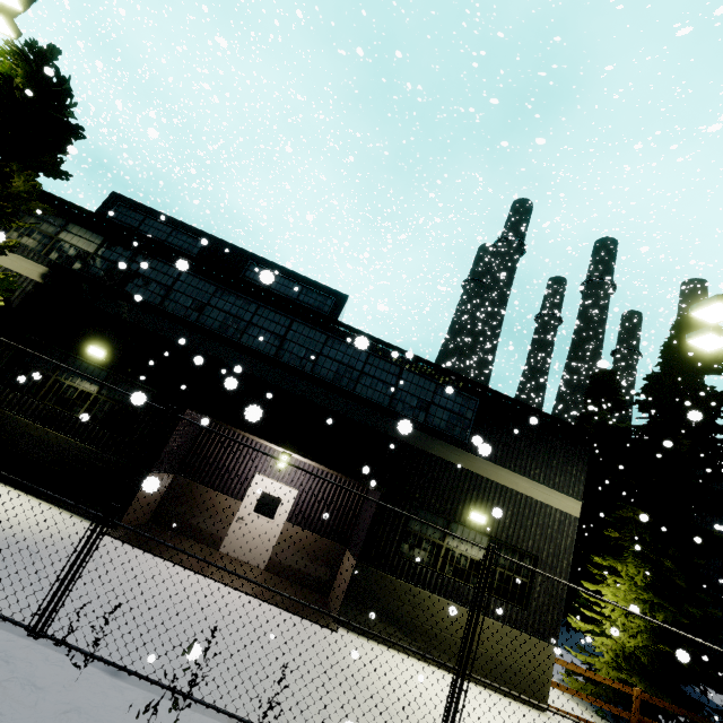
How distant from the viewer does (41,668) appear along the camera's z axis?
404cm

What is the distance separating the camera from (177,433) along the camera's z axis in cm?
1034

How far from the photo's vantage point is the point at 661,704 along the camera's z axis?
1023 cm

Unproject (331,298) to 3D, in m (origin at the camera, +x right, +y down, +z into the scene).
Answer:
(-1.29, -2.69, 15.52)

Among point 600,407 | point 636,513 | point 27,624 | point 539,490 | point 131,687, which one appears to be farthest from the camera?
point 600,407

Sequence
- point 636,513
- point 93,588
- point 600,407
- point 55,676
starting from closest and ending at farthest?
point 55,676 → point 93,588 → point 636,513 → point 600,407

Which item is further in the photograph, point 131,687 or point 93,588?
point 93,588

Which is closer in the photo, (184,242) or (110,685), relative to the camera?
(110,685)

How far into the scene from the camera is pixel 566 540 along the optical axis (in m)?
10.8

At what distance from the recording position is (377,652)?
28.5 ft

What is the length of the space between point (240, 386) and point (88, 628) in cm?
638

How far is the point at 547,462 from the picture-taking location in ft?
37.6

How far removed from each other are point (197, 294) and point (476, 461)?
10187 mm

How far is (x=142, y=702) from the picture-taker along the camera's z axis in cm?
418

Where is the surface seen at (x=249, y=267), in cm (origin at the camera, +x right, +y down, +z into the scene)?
(-478, -401, 1538)

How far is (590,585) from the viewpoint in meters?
13.9

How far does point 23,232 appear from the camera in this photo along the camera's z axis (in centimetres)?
1123

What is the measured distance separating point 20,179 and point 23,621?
8527 millimetres

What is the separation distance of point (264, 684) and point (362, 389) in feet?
23.9

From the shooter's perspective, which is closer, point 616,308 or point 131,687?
point 131,687

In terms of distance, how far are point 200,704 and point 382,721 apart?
125 inches

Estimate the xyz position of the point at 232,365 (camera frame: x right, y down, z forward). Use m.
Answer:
(-3.88, 0.12, 10.84)

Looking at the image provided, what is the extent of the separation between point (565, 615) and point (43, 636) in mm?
20866
